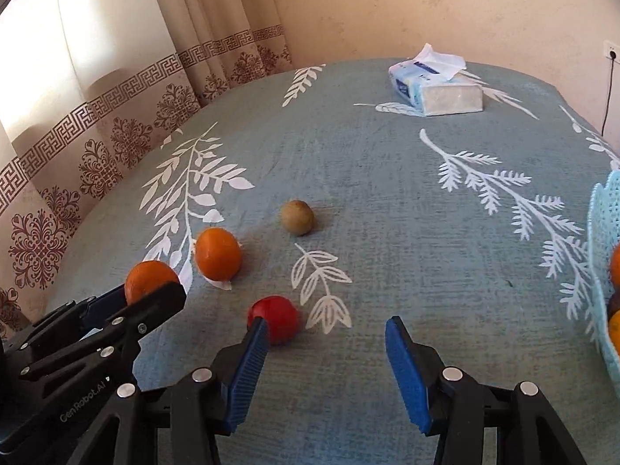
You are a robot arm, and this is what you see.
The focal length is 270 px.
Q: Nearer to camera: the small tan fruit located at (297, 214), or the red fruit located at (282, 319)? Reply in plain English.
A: Closer: the red fruit
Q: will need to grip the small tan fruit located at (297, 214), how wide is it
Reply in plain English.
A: It's about 25 mm across.
